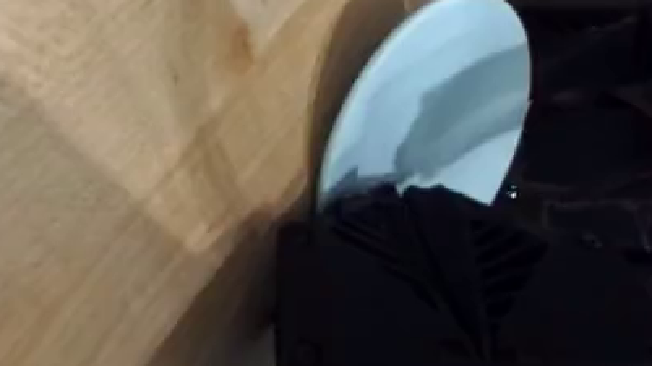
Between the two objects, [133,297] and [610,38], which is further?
[610,38]

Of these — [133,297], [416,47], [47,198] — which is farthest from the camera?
[416,47]

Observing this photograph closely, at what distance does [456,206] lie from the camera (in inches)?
6.66

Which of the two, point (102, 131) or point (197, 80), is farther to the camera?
point (197, 80)

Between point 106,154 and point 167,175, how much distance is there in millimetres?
19

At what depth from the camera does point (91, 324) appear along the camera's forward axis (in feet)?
0.347

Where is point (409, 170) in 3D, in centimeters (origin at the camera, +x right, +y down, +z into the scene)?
(2.8, -0.4, 20.2)

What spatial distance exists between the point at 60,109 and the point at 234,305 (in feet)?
0.253

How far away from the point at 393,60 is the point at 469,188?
0.216 ft

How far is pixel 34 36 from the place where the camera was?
0.085m

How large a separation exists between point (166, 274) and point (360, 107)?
86mm

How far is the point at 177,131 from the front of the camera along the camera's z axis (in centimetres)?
12.0

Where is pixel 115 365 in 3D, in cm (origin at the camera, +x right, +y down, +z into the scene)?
(-4.1, 3.6, 11.4)

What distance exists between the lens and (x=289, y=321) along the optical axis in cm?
13.5

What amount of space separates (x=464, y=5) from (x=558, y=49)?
8.3cm

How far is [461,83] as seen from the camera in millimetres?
199

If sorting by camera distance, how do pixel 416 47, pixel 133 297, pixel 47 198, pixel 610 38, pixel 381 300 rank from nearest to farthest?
1. pixel 47 198
2. pixel 133 297
3. pixel 381 300
4. pixel 416 47
5. pixel 610 38

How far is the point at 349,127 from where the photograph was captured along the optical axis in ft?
0.606

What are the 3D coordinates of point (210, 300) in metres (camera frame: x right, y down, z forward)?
(-0.028, 0.028, 0.141)

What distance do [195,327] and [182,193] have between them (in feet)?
0.111

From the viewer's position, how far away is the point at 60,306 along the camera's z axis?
0.322 feet

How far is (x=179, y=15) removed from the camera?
11.5 cm

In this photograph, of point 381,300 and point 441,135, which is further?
point 441,135
